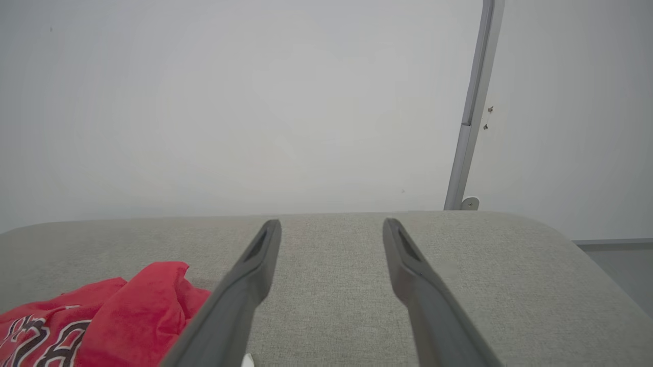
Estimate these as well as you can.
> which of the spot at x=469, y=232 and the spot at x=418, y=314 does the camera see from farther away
the spot at x=469, y=232
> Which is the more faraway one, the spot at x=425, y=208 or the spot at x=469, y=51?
the spot at x=425, y=208
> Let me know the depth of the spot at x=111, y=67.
47.7 cm
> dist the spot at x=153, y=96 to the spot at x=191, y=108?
7.7 cm
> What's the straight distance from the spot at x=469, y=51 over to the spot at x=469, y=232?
32.9 cm
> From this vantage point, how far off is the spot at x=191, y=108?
51.2 cm
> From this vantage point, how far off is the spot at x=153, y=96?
50.2 cm
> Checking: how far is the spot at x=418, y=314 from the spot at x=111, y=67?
65.3 cm
